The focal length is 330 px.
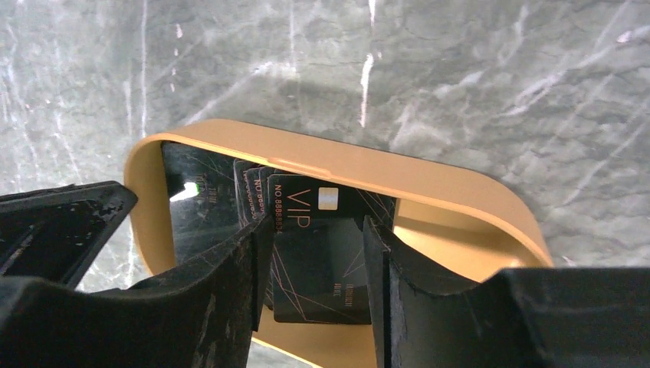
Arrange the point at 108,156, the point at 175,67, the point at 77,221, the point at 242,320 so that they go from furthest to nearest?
1. the point at 108,156
2. the point at 175,67
3. the point at 77,221
4. the point at 242,320

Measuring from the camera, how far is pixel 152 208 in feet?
0.57

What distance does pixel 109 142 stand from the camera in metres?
0.22

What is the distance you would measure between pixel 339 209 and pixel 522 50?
0.306 ft

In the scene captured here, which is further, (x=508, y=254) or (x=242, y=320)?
(x=508, y=254)

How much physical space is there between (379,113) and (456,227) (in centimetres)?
6.2

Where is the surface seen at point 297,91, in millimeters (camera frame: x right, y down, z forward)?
(-16, -42, 156)

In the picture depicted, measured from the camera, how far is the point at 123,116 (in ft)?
0.68

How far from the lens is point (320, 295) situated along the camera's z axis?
0.564 ft

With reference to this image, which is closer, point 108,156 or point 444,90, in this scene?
point 444,90

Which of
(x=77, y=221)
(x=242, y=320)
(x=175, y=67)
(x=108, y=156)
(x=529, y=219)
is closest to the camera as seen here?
(x=242, y=320)

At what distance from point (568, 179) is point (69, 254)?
0.681 feet

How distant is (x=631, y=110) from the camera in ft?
0.37

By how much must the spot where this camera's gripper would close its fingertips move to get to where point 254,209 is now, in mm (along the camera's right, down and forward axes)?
(-31, -6, 8)

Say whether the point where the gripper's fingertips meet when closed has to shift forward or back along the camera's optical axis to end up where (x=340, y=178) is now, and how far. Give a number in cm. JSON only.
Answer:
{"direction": "back", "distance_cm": 3.4}

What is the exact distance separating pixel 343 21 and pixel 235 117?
0.07m

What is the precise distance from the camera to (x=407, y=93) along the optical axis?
0.14m

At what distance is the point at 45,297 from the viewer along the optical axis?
34mm

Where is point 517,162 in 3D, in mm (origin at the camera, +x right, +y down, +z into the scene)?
(74, -8, 132)

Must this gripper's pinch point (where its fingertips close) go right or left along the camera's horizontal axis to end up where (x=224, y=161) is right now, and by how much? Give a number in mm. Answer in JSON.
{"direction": "left", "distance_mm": 43}

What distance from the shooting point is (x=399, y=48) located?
0.13 meters

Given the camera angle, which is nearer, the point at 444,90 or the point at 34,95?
the point at 444,90

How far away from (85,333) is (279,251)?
12.4 centimetres

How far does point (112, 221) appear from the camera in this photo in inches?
6.09

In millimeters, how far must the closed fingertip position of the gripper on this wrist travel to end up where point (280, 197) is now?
21

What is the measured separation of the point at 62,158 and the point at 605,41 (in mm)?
328

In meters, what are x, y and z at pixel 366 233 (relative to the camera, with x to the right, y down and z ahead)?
(0.013, 0.019, 0.127)
